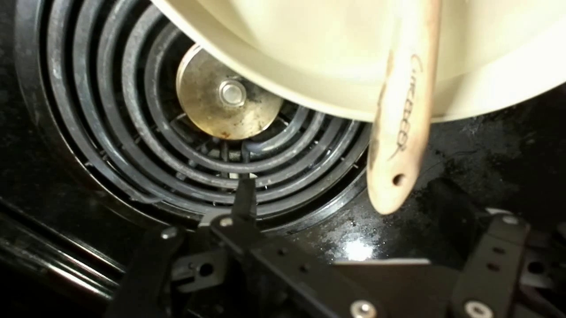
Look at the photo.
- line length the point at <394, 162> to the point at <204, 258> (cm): 8.7
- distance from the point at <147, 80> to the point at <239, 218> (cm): 10.4
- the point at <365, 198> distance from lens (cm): 24.9
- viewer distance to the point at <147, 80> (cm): 17.7
